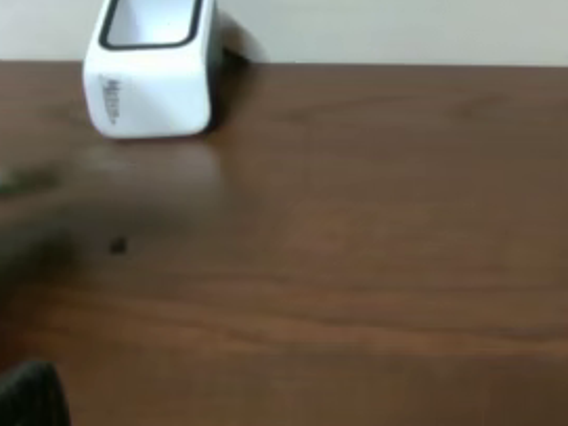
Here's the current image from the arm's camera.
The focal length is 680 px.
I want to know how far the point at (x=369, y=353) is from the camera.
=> 32.2 cm
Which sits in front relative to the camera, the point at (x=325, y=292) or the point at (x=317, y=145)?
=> The point at (x=325, y=292)
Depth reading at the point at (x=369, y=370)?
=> 31.4 cm
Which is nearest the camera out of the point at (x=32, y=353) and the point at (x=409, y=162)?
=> The point at (x=32, y=353)
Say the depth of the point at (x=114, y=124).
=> 51.3 cm
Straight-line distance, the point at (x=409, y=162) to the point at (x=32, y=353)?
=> 25.2 cm
